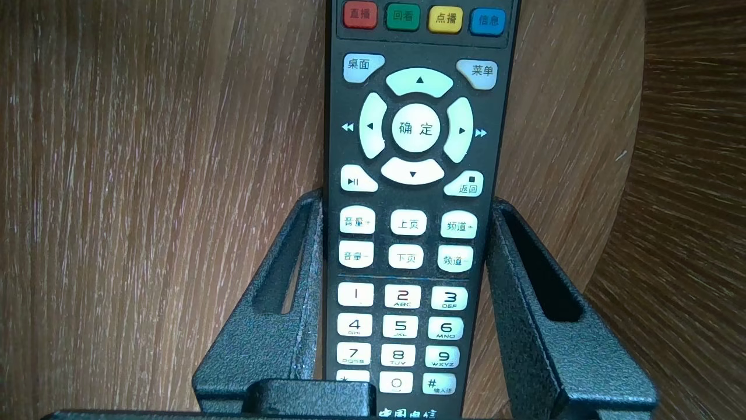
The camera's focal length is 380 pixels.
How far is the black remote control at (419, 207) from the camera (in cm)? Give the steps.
Physical size ≈ 4.7 cm
Endpoints: (326, 206), (489, 209)
Size in pixels = √((489 - 326)² + (209 - 206)²) = 163 px
Depth = focal length × physical size / size in pixels = 380 × 4.7 / 163 = 11.0 cm
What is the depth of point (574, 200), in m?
0.152
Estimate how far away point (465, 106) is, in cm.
10.3
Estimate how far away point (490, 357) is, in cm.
16.7
